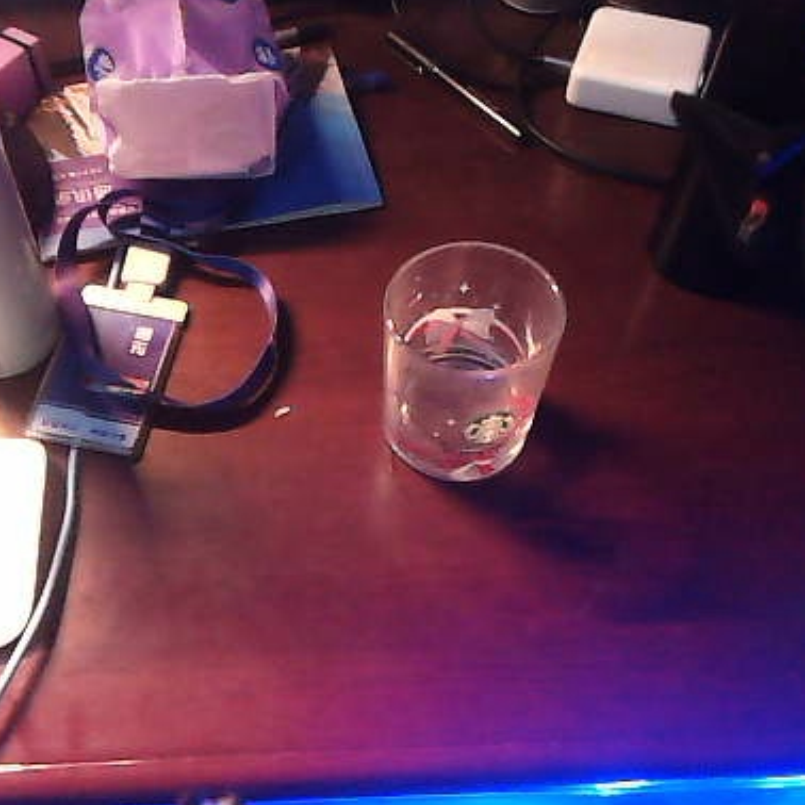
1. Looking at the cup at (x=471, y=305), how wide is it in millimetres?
71 millimeters
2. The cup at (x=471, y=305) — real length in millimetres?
114 millimeters
